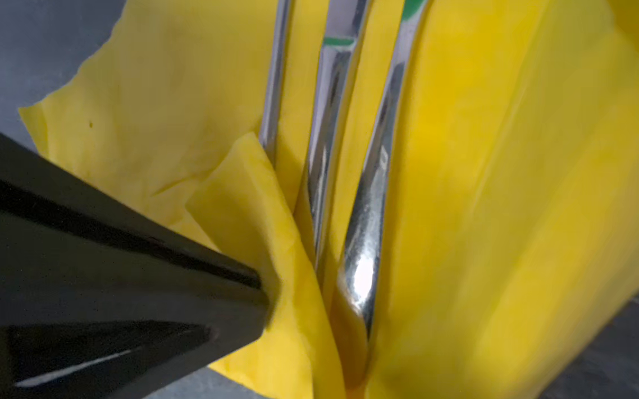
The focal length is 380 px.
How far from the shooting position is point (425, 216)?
0.10 m

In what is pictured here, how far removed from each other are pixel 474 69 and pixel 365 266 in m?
0.06

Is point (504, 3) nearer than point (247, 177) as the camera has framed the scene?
Yes

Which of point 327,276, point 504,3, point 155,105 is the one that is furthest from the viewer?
point 155,105

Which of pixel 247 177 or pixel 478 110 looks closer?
pixel 478 110

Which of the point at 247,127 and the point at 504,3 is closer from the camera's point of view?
the point at 504,3

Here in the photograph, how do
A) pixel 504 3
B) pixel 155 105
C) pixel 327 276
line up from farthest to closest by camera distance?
pixel 155 105, pixel 327 276, pixel 504 3

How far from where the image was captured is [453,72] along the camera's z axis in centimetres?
9.6

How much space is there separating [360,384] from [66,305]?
73 mm

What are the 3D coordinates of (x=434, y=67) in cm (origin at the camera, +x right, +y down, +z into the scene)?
(3.1, -3.2, 9.8)

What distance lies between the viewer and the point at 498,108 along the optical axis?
0.298ft

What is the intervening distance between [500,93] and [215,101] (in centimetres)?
9.4

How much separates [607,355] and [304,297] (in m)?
0.08

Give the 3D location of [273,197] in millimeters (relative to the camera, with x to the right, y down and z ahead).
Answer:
(-13, 0, 115)

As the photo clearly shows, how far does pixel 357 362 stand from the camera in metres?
0.11

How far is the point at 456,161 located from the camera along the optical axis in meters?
0.10

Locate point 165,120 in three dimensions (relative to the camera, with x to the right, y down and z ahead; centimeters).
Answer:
(-5.7, -2.8, 15.1)

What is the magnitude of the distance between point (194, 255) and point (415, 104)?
0.07m

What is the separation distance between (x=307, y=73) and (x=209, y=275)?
63mm

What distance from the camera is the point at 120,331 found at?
0.11 m

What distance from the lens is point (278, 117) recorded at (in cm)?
12.4

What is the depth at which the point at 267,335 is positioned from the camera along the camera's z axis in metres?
0.12

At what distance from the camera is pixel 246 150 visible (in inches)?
4.70
